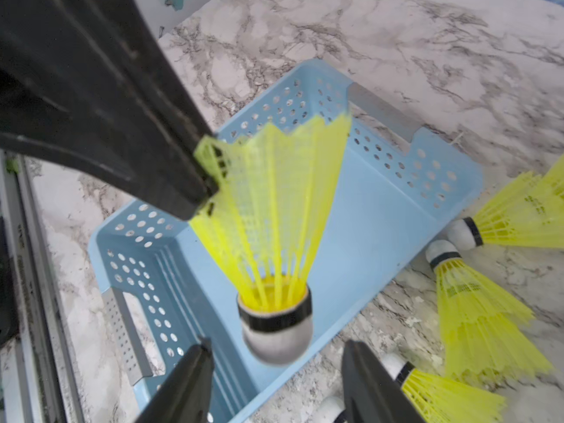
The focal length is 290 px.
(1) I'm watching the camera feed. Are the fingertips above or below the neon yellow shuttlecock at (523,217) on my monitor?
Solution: The fingertips appear below the neon yellow shuttlecock at (523,217) in the camera image.
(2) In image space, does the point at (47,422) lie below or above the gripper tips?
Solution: The point at (47,422) appears below the gripper tips in the frame.
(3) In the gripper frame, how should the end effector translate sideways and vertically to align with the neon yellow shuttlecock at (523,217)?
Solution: Move 8.3 in to the right and 1.4 in down.
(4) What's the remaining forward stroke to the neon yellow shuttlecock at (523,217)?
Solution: It's 5.9 in.
